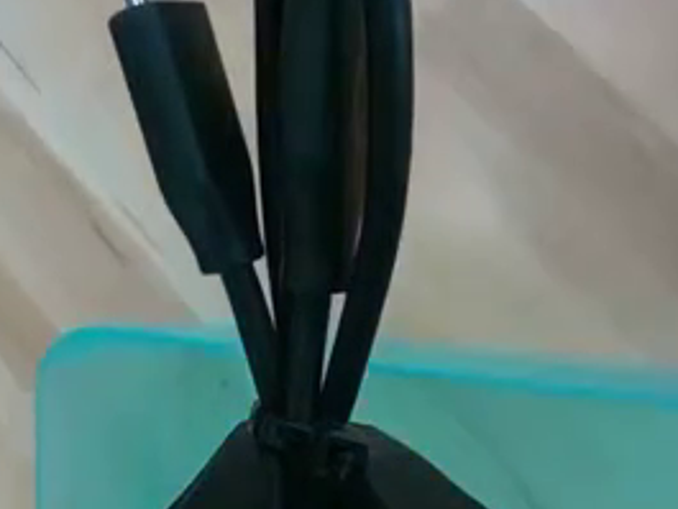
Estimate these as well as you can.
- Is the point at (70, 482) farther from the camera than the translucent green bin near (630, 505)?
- Yes.
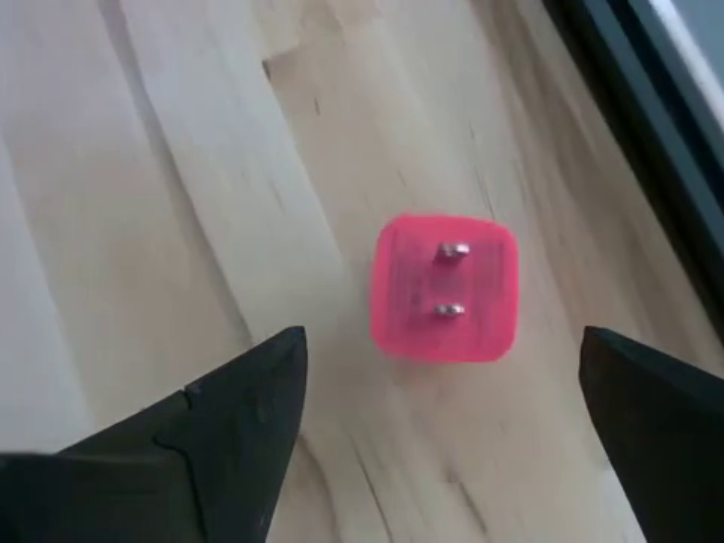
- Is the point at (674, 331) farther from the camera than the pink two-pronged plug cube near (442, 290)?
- Yes.
